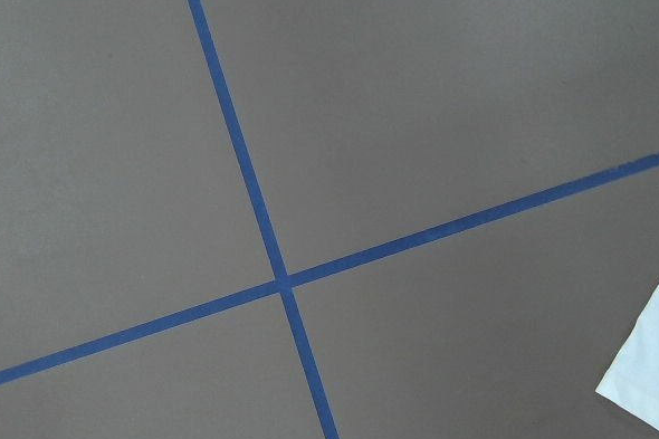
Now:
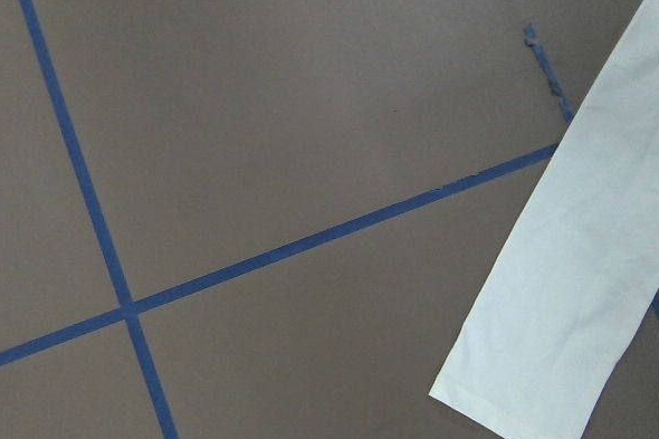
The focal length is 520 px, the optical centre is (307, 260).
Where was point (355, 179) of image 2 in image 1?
[520, 156]
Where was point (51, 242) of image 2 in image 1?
[211, 214]
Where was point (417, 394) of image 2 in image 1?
[582, 390]
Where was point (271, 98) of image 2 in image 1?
[431, 70]
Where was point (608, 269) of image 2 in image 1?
out of view
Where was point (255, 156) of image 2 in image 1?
[412, 131]
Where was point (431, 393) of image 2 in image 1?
[598, 390]
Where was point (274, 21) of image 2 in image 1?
out of view
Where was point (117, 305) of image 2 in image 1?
[272, 278]
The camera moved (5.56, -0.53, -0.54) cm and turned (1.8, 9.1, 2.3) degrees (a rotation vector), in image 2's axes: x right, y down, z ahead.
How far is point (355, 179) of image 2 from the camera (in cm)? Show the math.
Same point in image 1: (520, 156)
Lens distortion: small
Without the rotation = (520, 156) rotated by (-1.8, -9.1, -2.3) degrees = (424, 171)
Disparity in x = 424 - 355 = 69 px
Pixels from centre = 424 - 307 = 117 px
Depth = (focal length * move right - pixels from centre * move ahead) / disparity = (520 * 5.56 - 117 * (-0.54)) / 69 = (2891.2 - (-63.18)) / 69 = 2954.38 / 69 = 42.8 cm
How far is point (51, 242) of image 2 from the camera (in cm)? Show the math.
Same point in image 1: (211, 214)
Lens distortion: small
Without the rotation = (211, 214) rotated by (-1.8, -9.1, -2.3) degrees = (121, 235)
Disparity in x = 121 - 51 = 70 px
Pixels from centre = 121 - 307 = -186 px
Depth = (focal length * move right - pixels from centre * move ahead) / disparity = (520 * 5.56 - (-186) * (-0.54)) / 70 = (2891.2 - 100.44) / 70 = 2790.76 / 70 = 39.9 cm
